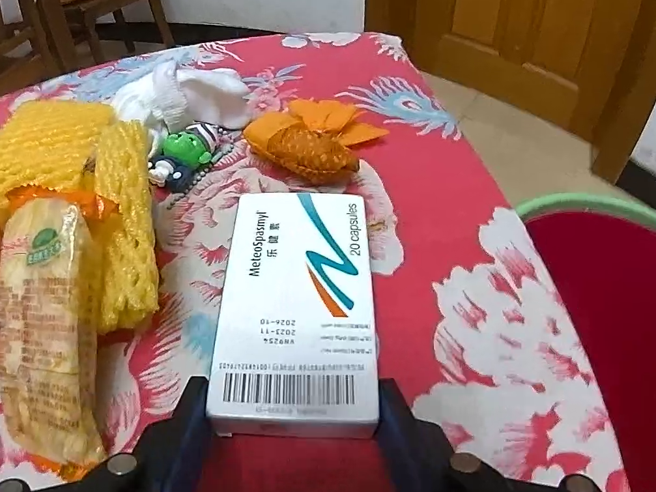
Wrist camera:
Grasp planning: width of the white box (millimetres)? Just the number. 48
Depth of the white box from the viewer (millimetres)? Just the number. 117
